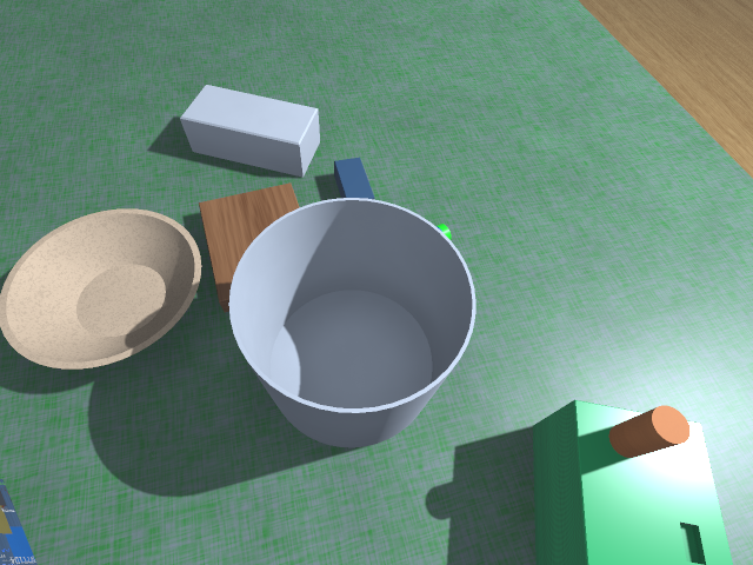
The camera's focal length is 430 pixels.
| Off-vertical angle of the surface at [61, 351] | 46° |
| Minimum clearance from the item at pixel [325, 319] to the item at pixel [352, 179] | 79 mm |
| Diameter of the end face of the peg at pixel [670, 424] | 19 mm |
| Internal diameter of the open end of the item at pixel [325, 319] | 134 mm |
